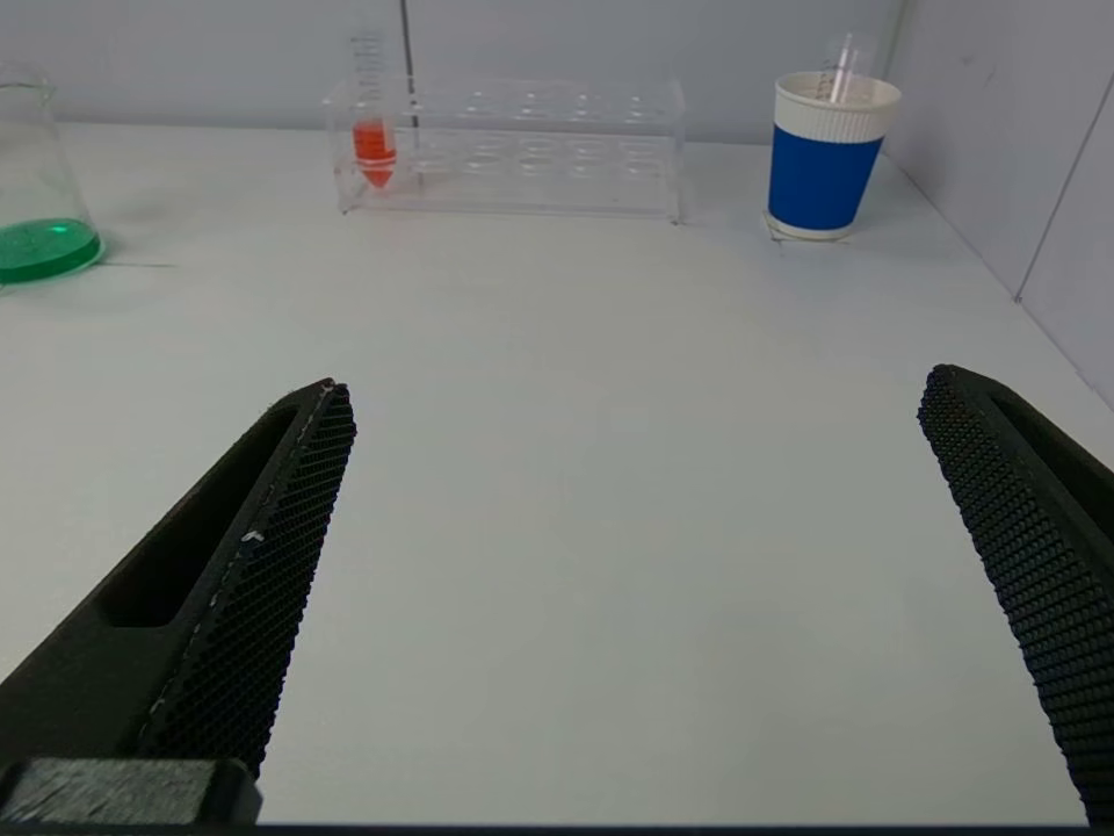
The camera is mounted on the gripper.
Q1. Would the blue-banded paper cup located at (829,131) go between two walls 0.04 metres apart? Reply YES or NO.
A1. NO.

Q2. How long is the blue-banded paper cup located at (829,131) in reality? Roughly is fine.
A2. Looks like 0.09 metres.

